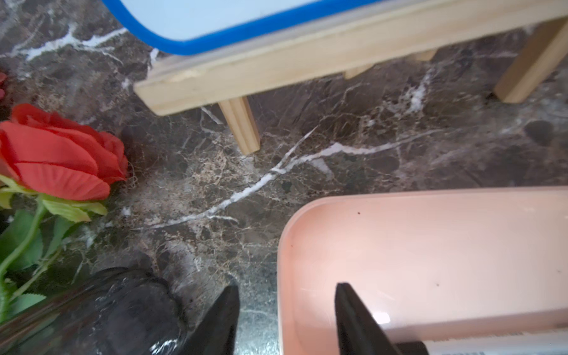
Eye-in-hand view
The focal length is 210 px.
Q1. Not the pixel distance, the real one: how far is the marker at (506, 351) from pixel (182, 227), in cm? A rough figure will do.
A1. 22 centimetres

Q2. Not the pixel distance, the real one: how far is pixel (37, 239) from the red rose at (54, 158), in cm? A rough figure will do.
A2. 7 centimetres

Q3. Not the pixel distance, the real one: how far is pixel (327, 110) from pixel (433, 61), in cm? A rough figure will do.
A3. 8 centimetres

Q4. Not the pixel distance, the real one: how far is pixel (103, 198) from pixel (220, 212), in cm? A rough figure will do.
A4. 10 centimetres

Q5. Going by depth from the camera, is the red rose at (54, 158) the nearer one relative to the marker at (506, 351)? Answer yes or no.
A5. no

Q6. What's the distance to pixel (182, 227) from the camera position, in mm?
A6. 174 millimetres

